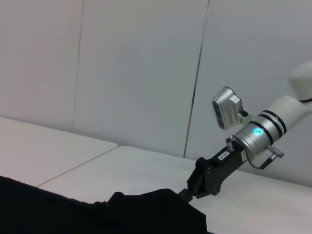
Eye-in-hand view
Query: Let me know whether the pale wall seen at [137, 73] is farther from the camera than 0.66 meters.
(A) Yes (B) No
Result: (A)
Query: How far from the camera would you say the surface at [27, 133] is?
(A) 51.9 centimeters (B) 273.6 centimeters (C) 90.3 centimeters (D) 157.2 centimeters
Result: (C)
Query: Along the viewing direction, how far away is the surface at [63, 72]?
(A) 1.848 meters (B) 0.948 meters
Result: (B)
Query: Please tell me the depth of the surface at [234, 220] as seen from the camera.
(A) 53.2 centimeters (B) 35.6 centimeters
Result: (A)
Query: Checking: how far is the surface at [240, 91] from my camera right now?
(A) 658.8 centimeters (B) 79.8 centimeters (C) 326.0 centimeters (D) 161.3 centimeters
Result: (B)
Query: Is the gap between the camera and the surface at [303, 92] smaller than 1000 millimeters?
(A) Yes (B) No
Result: (A)
